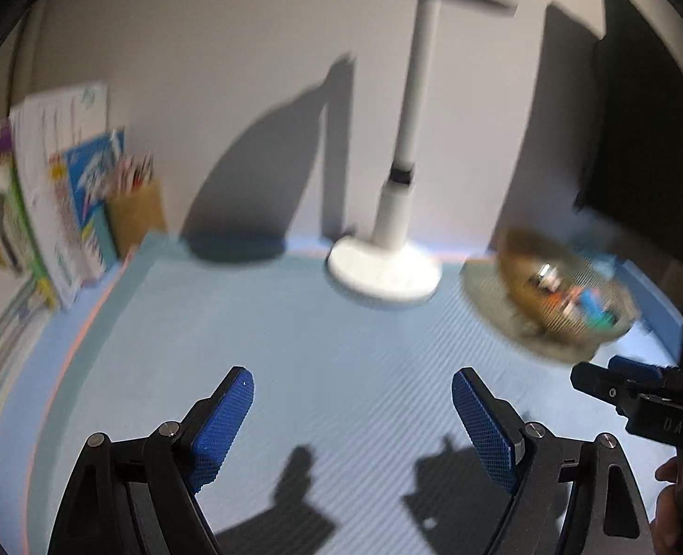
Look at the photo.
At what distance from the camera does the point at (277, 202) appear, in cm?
Depth: 43.9 cm.
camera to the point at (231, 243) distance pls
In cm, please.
Maybe 43.0 cm.
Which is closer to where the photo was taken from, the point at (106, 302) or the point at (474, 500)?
The point at (474, 500).
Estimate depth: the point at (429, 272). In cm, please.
The depth is 38.5 cm.
